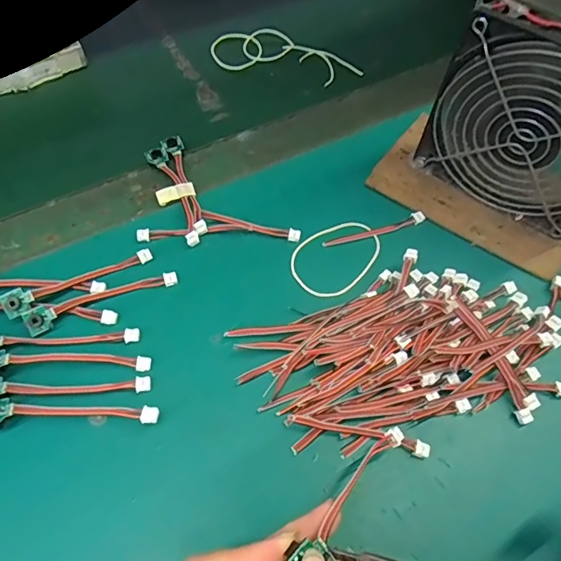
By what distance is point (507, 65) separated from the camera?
0.27 m

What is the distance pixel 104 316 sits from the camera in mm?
288

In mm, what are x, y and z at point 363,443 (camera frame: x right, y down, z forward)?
(45, 89, 262)

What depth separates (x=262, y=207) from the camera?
1.133ft

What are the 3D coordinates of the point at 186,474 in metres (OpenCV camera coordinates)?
(-0.049, 0.101, 0.250)

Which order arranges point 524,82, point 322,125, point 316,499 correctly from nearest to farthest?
point 316,499 < point 524,82 < point 322,125

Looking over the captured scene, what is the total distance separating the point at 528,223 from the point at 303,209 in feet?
0.52

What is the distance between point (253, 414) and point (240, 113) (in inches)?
9.89

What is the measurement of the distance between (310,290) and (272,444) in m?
0.10

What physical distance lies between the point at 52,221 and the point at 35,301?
0.07m

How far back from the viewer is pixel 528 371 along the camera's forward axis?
0.28 metres

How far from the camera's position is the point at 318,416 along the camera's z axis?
259mm

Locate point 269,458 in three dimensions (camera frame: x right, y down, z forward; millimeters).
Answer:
(-6, 95, 257)

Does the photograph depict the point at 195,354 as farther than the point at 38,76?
No

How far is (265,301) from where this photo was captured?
0.30 meters

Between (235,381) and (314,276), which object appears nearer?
(235,381)

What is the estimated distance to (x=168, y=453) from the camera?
25.4 centimetres

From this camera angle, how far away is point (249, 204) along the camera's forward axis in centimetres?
34.5

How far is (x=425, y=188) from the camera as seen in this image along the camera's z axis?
1.173 feet

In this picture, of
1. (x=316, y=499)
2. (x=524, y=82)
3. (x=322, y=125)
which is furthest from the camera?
(x=322, y=125)

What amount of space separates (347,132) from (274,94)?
2.96 inches

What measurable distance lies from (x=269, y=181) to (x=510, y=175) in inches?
6.55

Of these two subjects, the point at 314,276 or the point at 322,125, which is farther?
the point at 322,125
